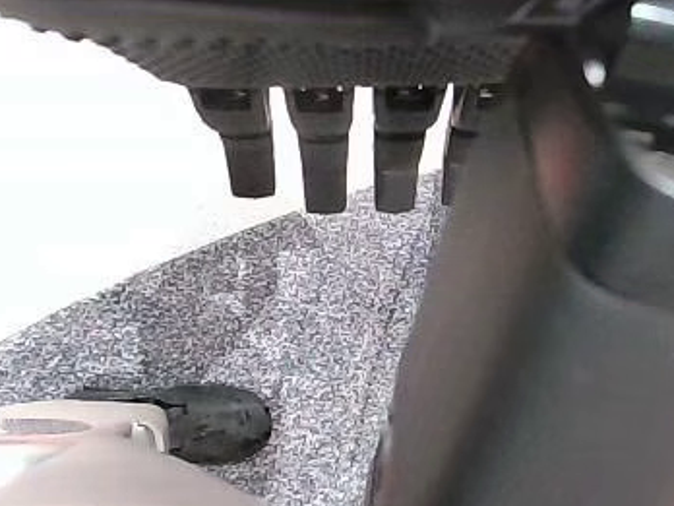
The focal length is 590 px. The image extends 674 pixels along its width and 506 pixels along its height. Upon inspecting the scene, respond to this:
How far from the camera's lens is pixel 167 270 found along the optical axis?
0.600 meters

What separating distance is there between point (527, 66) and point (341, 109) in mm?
85

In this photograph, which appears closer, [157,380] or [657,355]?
[657,355]

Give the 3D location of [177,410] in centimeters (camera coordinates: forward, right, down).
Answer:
(54.0, -14.5, 14.3)

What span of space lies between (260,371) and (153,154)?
25.2 cm

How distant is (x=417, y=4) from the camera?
0.208 feet

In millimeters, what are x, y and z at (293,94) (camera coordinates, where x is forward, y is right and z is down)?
(138, -10, -38)

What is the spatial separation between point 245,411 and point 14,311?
0.238m

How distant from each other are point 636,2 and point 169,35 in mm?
54

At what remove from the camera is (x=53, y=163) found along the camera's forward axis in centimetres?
58.5

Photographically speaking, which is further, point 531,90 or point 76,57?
point 76,57

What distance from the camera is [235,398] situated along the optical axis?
1.903ft

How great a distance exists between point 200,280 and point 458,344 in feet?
1.788

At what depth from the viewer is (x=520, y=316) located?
0.072 m

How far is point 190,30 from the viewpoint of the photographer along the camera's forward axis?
0.237ft

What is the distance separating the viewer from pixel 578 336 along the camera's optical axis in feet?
0.223

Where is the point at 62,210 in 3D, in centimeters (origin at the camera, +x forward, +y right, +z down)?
(58.2, -27.1, -4.2)

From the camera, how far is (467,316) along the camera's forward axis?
8.3 cm

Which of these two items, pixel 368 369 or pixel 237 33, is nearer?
pixel 237 33

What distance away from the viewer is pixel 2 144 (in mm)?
577
